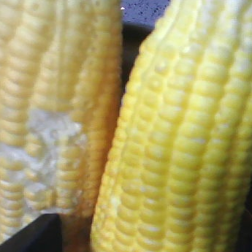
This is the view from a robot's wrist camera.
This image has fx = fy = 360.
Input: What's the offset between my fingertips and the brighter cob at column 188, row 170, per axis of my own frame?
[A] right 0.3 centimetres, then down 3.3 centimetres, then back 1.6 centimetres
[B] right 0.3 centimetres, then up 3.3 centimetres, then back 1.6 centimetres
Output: [B] right 0.3 centimetres, then up 3.3 centimetres, then back 1.6 centimetres
